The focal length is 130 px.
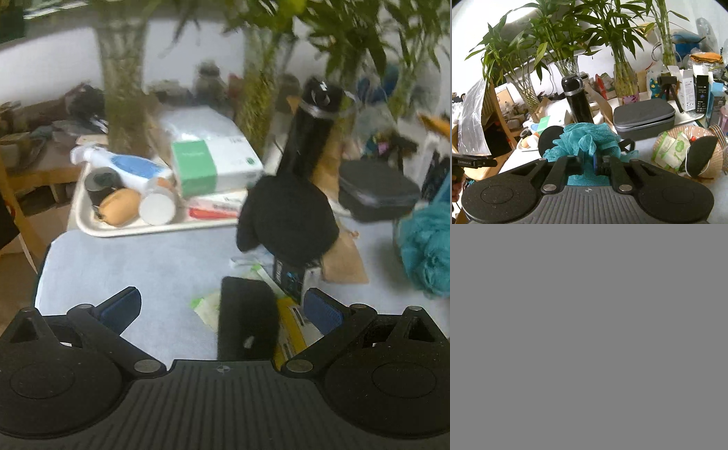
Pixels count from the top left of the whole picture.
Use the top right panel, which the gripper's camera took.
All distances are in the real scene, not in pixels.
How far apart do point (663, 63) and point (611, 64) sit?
53.8cm

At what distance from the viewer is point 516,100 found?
125.8cm

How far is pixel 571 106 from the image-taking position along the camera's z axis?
0.42m

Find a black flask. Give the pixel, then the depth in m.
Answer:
(577, 101), 0.408 m

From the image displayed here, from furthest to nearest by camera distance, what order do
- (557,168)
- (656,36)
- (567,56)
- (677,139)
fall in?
1. (656,36)
2. (567,56)
3. (677,139)
4. (557,168)

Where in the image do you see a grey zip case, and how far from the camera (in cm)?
[643, 115], 37.3 cm

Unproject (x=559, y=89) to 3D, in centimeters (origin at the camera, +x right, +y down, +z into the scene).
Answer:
(-26.4, -27.1, 113.5)

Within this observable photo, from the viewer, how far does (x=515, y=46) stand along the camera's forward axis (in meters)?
0.39

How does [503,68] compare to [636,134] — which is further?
[503,68]

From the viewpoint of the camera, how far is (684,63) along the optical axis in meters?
0.67

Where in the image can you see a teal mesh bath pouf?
(586, 138)

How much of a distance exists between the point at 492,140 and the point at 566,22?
0.75 meters

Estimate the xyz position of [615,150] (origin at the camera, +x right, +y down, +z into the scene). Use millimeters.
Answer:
(27, 32, 128)

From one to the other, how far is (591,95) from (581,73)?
494 mm

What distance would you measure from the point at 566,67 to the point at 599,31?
19.7 cm

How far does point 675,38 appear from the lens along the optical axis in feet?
2.05

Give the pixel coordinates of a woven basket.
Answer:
(716, 155)

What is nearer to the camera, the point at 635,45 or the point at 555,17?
the point at 555,17

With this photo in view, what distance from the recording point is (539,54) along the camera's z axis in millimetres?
368

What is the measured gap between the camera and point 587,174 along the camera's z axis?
0.357ft

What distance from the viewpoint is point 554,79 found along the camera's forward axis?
108.9 cm
